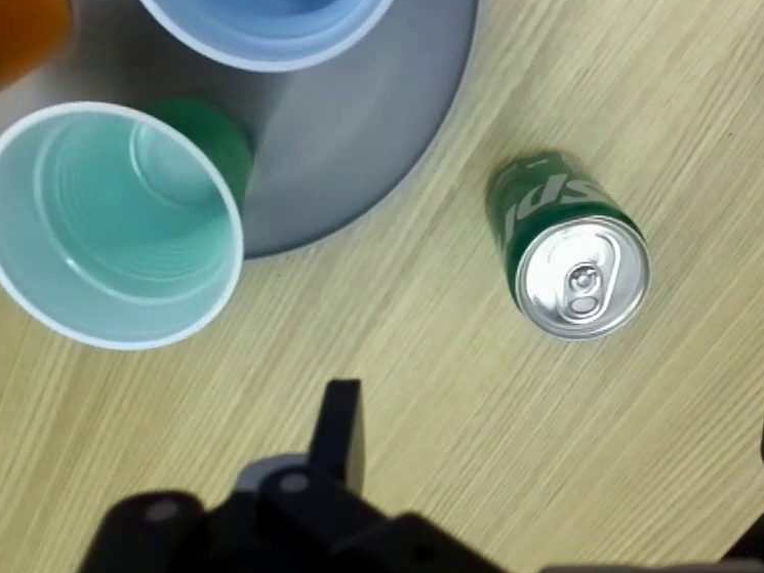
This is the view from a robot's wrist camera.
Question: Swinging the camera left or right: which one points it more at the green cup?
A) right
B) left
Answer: B

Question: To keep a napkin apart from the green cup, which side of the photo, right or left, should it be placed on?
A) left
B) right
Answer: B

